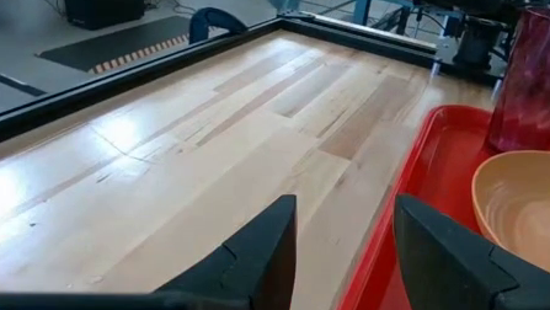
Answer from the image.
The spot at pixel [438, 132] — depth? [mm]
472
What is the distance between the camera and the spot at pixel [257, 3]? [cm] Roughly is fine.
422
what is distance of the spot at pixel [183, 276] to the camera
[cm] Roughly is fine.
7
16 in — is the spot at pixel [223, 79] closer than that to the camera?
no
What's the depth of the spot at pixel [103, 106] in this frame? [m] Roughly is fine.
0.45
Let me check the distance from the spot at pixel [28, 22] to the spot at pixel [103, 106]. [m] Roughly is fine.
3.35
